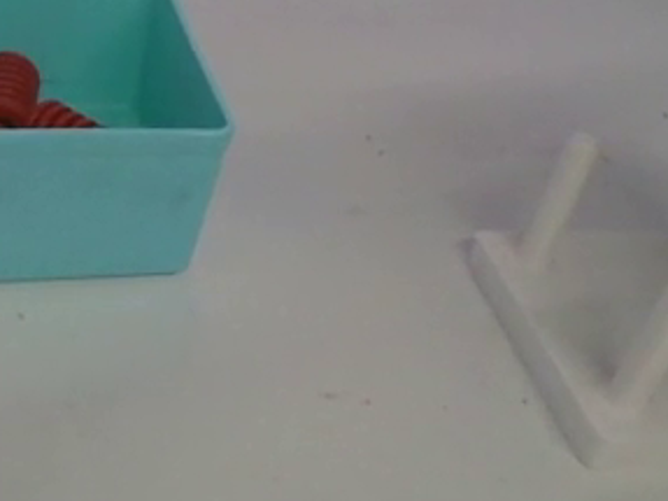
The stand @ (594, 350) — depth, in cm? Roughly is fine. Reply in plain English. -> The range from the camera to the stand @ (594, 350) is 36 cm.
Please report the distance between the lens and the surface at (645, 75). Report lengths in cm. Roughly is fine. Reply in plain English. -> The z-distance from the camera to the surface at (645, 75) is 62 cm.
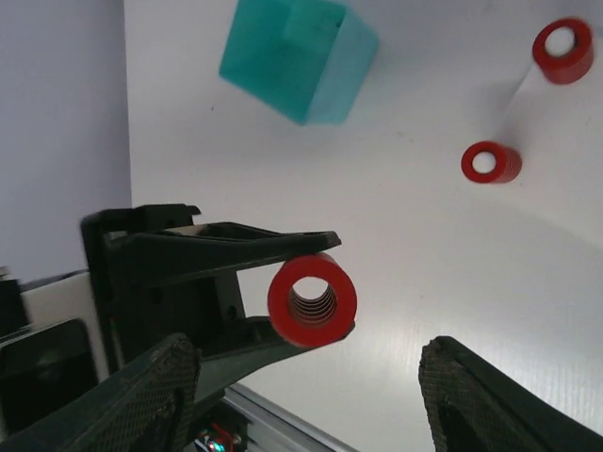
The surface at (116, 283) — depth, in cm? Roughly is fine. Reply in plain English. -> The range from the camera to the surface at (116, 283) is 15 cm.
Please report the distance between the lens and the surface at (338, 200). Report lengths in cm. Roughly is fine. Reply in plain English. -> The z-distance from the camera to the surface at (338, 200) is 41 cm.
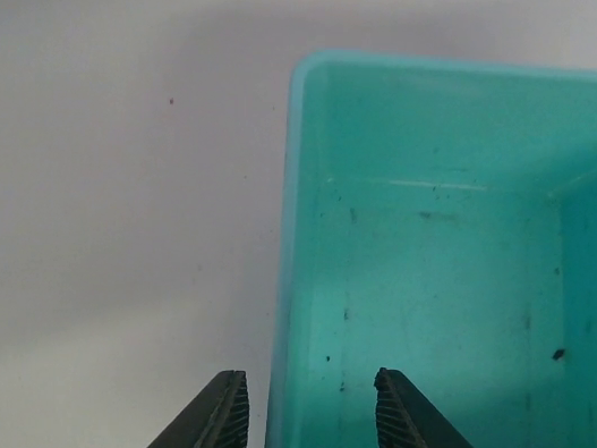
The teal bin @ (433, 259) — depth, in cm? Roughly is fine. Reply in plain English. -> The range from the camera to the teal bin @ (433, 259) is 16 cm.
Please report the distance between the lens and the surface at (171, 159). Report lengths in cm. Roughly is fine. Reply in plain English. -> The z-distance from the camera to the surface at (171, 159) is 17 cm.
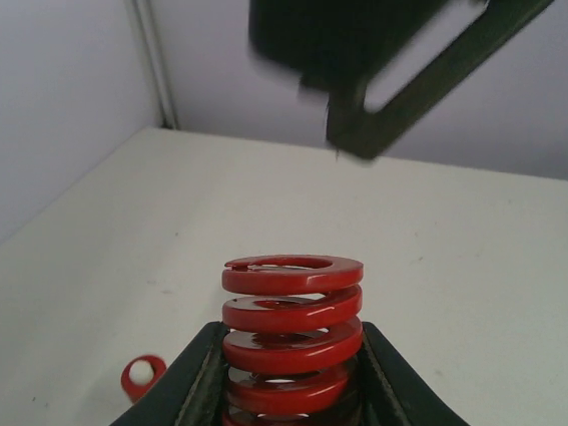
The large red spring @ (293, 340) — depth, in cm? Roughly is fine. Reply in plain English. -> The range from the camera to the large red spring @ (293, 340) is 8 cm.
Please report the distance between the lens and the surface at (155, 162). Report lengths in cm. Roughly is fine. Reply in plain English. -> The z-distance from the camera to the surface at (155, 162) is 59 cm.
